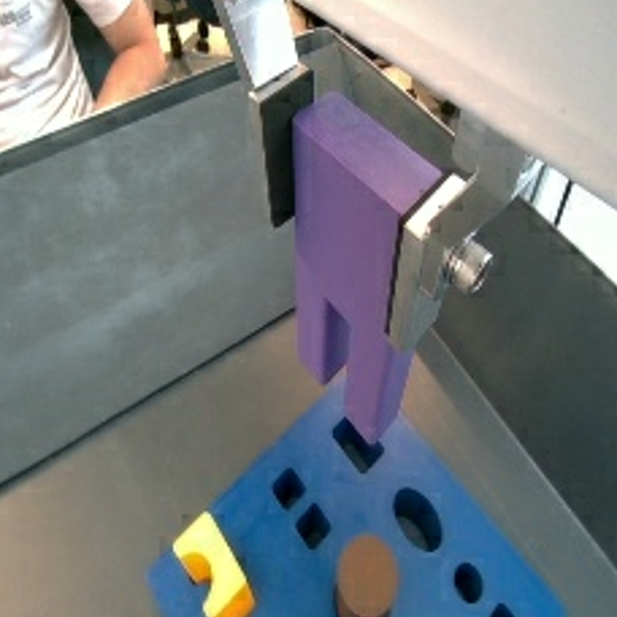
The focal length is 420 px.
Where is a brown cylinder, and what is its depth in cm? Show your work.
Pixel: (366, 569)
Opposite edges: (336, 587), (396, 587)
Size in pixels = 396 − 336 = 60 px
Physical size ≈ 3.9 cm
Distance = focal length × physical size / size in pixels = 420 × 3.9 / 60 = 27.3 cm
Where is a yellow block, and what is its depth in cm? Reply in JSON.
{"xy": [201, 547], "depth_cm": 28.7}
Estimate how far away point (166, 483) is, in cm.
41.3
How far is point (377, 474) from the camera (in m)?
0.36
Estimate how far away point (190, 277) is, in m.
0.47
